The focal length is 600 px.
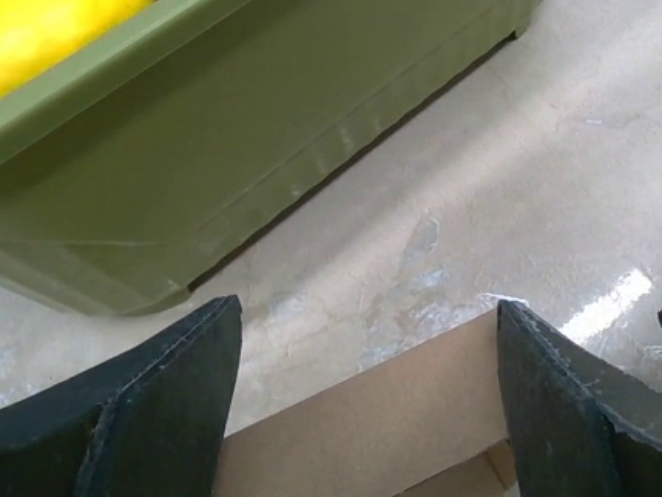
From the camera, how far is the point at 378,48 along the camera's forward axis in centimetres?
25.0

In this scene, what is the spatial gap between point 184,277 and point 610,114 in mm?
238

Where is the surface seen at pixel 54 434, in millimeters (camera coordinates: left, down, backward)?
(32, 22, -76)

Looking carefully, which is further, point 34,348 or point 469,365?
point 34,348

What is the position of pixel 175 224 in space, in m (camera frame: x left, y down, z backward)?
(0.062, -0.010, -0.250)

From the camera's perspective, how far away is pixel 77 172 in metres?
0.196

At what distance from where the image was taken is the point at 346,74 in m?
0.250

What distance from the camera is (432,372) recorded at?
0.467 feet

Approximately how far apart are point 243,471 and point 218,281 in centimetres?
19.1

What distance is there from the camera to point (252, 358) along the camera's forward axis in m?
0.298

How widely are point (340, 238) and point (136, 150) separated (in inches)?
5.23

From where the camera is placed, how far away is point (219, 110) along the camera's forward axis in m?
0.216

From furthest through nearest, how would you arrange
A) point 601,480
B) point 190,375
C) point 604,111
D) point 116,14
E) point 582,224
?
point 604,111 → point 582,224 → point 116,14 → point 190,375 → point 601,480

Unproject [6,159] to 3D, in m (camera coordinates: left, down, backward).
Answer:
(0.086, -0.024, -0.168)

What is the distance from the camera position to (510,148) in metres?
0.316

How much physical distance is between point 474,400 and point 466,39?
213 millimetres

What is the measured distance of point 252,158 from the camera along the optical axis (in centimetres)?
25.0

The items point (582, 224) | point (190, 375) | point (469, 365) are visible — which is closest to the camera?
point (190, 375)

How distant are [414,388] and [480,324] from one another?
2.3 centimetres

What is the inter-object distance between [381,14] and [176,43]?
9.4 centimetres

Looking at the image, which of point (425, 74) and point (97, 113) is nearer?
point (97, 113)

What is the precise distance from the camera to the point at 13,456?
2.58 inches

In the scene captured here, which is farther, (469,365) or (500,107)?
(500,107)
